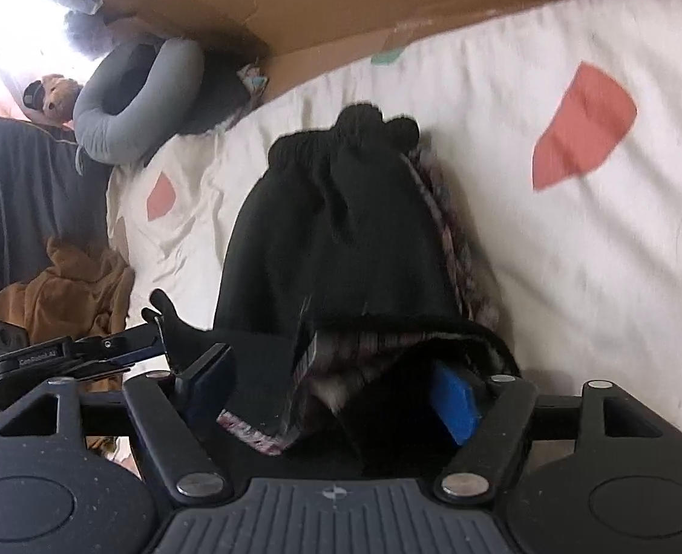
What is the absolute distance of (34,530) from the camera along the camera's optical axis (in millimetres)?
42

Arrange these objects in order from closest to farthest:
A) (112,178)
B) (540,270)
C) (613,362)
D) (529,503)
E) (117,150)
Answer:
(529,503), (613,362), (540,270), (117,150), (112,178)

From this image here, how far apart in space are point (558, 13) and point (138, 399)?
0.937 feet

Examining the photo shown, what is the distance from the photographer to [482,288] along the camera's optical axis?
21.7 cm

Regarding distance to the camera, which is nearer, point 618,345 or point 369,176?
point 618,345

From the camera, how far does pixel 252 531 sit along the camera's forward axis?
5.0 cm

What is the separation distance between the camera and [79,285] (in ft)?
2.179

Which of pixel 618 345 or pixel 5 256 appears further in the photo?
pixel 5 256

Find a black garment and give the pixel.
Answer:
(341,226)

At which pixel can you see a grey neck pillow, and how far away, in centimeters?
(129, 103), 65.0 centimeters

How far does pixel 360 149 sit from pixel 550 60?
12.4cm

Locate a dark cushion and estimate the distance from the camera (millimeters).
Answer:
(9, 212), 667 millimeters

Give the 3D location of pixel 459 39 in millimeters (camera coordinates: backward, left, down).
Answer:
(-285, -86, -169)

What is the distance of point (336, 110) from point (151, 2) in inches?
17.04

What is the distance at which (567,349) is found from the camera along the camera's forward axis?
0.565 feet

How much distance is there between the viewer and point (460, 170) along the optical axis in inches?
9.94

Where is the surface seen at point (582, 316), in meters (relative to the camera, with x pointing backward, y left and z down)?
(-0.171, -0.102, 0.018)

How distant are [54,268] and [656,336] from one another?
0.815m

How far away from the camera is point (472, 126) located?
25.5cm

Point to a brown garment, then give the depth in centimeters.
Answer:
(70, 285), 65.3 centimeters

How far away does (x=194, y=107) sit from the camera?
24.30 inches
